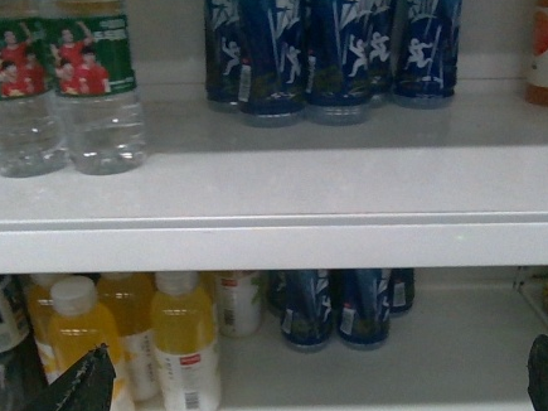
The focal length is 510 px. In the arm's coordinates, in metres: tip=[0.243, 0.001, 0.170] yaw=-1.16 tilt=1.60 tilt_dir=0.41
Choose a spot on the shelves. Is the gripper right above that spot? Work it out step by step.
Shelves: at (261, 242)
Spot straight below the gripper: below the image
Offset right in the image ≈ -0.017 m
Offset up in the image ≈ 0.220 m
Image right, in the arm's axes = (cos(yaw), sin(yaw)) = (cos(-1.16), sin(-1.16)) = (0.399, -0.917)
Image up, in the arm's axes = (-sin(yaw), cos(yaw)) = (0.917, 0.399)
Move = offset right × image right + offset up × image up = -0.017 × (0.399, -0.917) + 0.220 × (0.917, 0.399) = (0.195, 0.103) m
Target = tip + move = (0.243, 0.001) + (0.195, 0.103) = (0.438, 0.104) m
Distance to move = √(0.195² + 0.103²) = 0.221 m
Lined up (within 0.02 m)? 0.221 ≥ 0.02, so no
